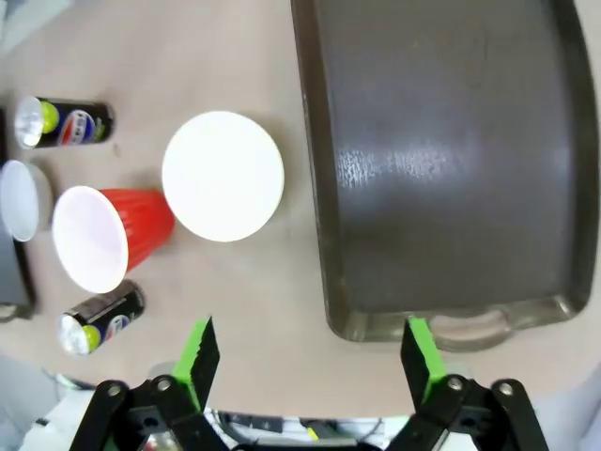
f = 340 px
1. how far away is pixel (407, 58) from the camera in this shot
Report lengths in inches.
around 10.7 inches
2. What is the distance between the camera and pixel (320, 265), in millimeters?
around 310 millimeters
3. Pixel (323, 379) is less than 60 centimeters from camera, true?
yes
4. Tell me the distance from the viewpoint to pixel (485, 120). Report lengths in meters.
around 0.272 meters
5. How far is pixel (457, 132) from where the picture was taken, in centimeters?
around 28.0 centimeters
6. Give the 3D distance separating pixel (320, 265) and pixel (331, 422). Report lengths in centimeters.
around 38.3 centimeters
